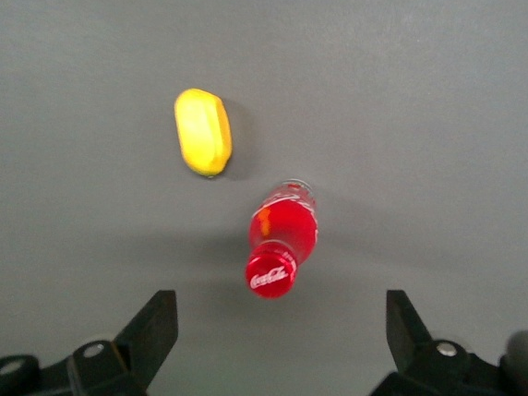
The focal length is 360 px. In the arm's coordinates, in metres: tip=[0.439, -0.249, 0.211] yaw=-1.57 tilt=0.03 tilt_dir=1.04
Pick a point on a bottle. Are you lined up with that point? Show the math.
Bottle: at (278, 253)
Spot straight below the gripper: (281, 274)
Offset right in the image ≈ -0.002 m
Offset up in the image ≈ 0.010 m
Image right, in the arm's axes = (cos(yaw), sin(yaw)) = (cos(-1.57), sin(-1.57)) = (0.001, -1.000)
Image up, in the arm's axes = (-sin(yaw), cos(yaw)) = (1.000, 0.001)
Move = offset right × image right + offset up × image up = -0.002 × (0.001, -1.000) + 0.010 × (1.000, 0.001) = (0.010, 0.002) m
New position = tip + move = (0.439, -0.249) + (0.010, 0.002) = (0.449, -0.247) m
Distance to move = √(0.010² + 0.002²) = 0.010 m
Lined up (within 0.02 m)? 0.010 < 0.02, so yes
